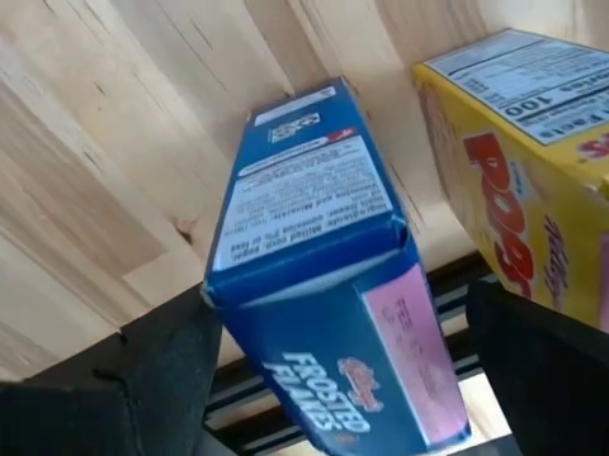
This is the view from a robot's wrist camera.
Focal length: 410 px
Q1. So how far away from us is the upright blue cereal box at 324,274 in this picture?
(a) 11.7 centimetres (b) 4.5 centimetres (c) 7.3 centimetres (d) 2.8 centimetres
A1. c

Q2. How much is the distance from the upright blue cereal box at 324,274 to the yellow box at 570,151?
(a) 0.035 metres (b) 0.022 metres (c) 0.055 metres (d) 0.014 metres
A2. c

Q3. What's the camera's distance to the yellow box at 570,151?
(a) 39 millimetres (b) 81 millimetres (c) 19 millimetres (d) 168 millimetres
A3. b

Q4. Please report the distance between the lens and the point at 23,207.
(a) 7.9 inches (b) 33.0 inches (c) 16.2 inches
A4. a

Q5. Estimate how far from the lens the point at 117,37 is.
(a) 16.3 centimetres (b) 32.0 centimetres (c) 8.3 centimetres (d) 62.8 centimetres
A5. a

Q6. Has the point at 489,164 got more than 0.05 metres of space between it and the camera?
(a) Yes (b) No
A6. a

